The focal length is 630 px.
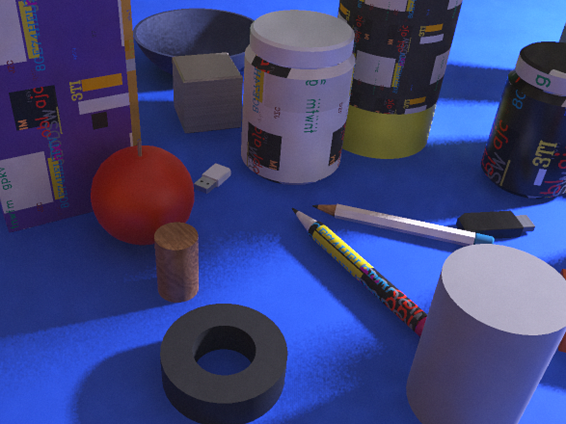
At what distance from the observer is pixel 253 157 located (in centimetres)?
46.0

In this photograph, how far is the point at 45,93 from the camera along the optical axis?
36.0cm

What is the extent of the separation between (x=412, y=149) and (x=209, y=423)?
292 millimetres

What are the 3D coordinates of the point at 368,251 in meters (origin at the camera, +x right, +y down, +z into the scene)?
(0.056, 0.025, 0.413)

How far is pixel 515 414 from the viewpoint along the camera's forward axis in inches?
11.53

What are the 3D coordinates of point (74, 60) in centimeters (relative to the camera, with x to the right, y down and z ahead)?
(-12.0, -8.8, 35.7)

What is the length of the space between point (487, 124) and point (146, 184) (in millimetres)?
331

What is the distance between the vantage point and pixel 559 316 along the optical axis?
0.264 metres

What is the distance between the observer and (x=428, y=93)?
1.575 ft

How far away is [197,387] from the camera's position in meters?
0.295

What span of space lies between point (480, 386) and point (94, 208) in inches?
9.33

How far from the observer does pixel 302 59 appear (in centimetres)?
40.3

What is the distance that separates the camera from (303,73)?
0.409m

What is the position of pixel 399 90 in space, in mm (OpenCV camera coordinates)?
(86, -90, 468)

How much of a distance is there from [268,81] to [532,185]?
20.6 centimetres

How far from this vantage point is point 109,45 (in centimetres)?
36.3
